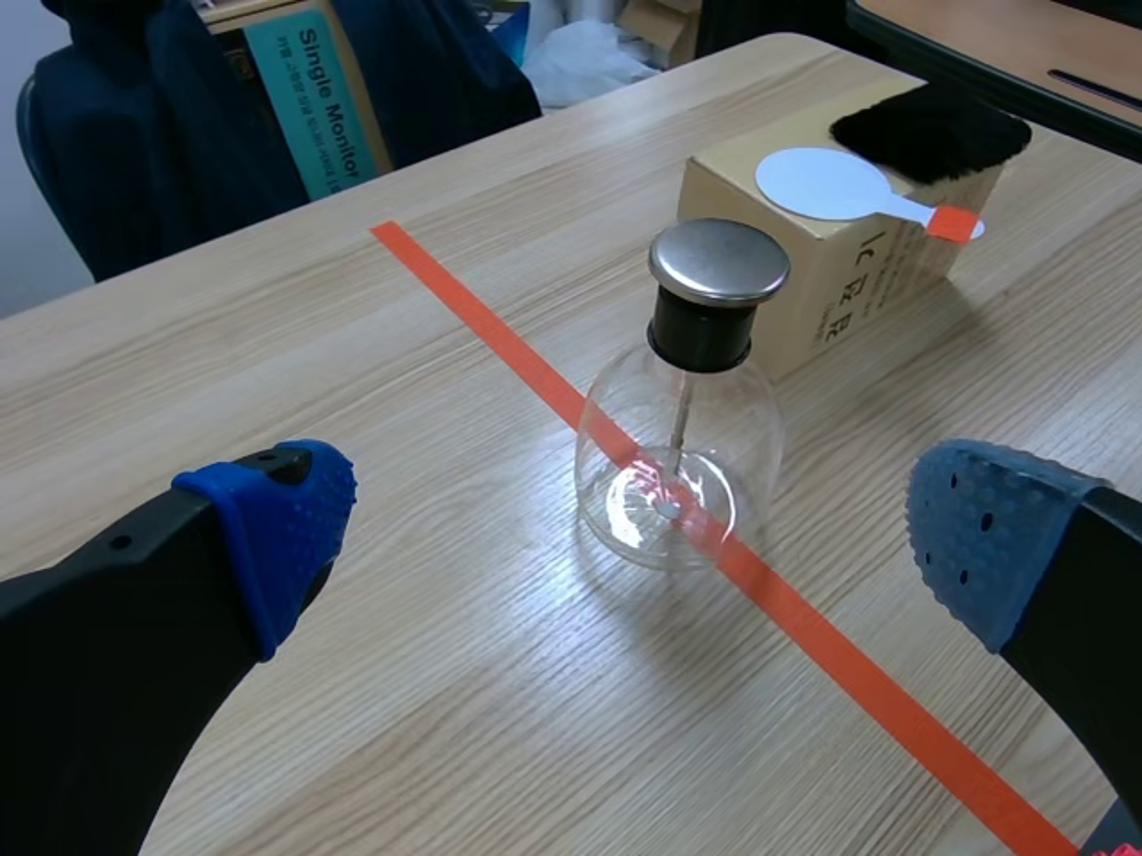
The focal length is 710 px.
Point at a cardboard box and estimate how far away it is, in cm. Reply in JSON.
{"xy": [288, 49], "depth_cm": 54.1}
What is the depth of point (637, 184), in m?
0.557
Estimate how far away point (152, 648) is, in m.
0.074
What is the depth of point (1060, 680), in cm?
8.4
